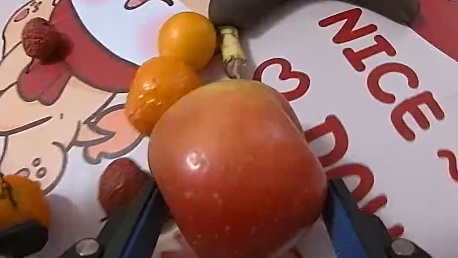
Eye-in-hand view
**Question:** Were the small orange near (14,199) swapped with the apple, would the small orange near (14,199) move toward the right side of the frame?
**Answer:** yes

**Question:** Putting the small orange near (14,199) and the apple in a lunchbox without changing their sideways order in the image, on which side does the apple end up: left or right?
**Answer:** right

